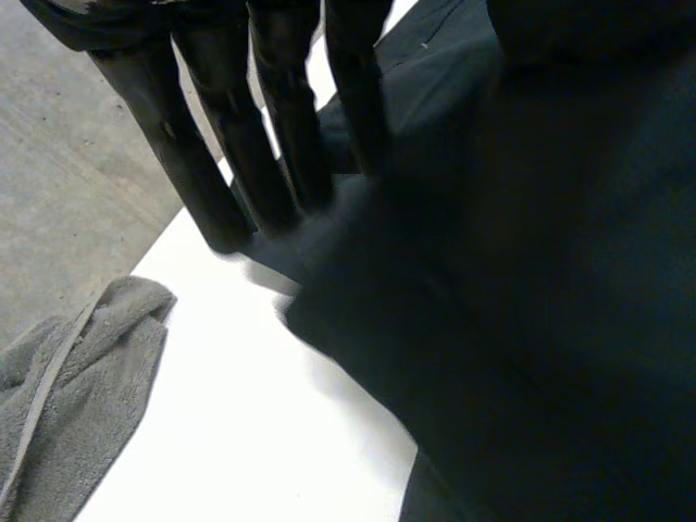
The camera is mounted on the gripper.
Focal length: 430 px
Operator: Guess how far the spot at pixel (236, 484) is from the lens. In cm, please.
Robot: approximately 22.6 cm
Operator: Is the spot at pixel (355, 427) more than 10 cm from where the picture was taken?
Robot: yes
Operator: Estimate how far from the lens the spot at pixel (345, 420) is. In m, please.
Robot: approximately 0.209 m
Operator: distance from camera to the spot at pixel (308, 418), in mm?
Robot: approximately 224 mm
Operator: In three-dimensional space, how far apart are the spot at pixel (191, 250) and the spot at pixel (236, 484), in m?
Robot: approximately 0.333 m
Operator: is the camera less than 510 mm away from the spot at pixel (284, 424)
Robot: yes
